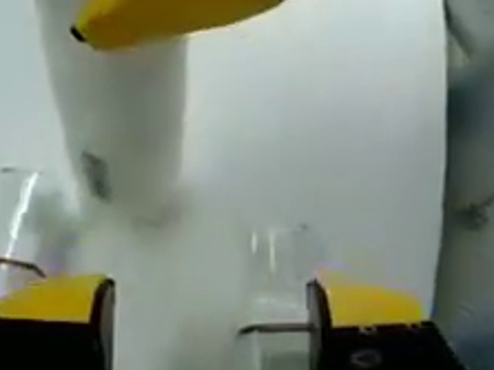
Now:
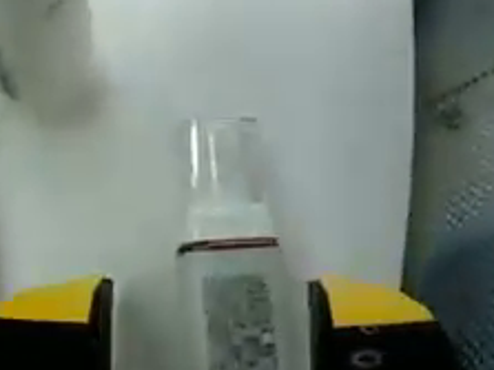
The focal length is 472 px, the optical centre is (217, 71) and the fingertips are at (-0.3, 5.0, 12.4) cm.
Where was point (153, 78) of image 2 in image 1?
[231, 190]
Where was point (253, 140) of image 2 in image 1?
[306, 243]
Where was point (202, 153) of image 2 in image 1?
[262, 252]
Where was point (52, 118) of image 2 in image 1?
[143, 226]
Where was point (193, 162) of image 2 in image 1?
[255, 259]
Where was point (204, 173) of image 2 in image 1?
[264, 269]
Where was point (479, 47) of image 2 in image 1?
out of view
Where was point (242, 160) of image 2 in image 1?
[295, 259]
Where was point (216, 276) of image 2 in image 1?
[274, 354]
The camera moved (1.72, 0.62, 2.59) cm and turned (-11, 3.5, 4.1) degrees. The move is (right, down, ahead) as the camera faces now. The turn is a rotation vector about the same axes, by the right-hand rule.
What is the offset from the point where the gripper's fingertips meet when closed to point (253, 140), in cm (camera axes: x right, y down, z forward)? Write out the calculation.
In image 1: (306, 243)
Lens distortion: too large to triangulate
Depth by eye ≈ 16.4 cm
Right of the camera = (x - centre x) * depth / focal length = (253 - 217) * 16.4 / 472 = 1.3 cm
Down from the camera = (y - centre y) * depth / focal length = (140 - 71) * 16.4 / 472 = 2.4 cm
From the fingertips = (right, down, depth) - fingertips = (1.3, 2.4, 16.4) - (-0.3, 5.0, 12.4) = (1.6, -2.6, 4.0) cm
Would the fingertips close on that exact spot? no
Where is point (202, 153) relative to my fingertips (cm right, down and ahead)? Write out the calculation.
In image 1: (262, 252)
Lens distortion: too large to triangulate
Depth by eye ≈ 15.2 cm
Right of the camera = (x - centre x) * depth / focal length = (202 - 217) * 15.2 / 472 = -0.5 cm
Down from the camera = (y - centre y) * depth / focal length = (153 - 71) * 15.2 / 472 = 2.6 cm
From the fingertips = (right, down, depth) - fingertips = (-0.5, 2.6, 15.2) - (-0.3, 5.0, 12.4) = (-0.2, -2.4, 2.8) cm
Would the fingertips close on that exact spot? no
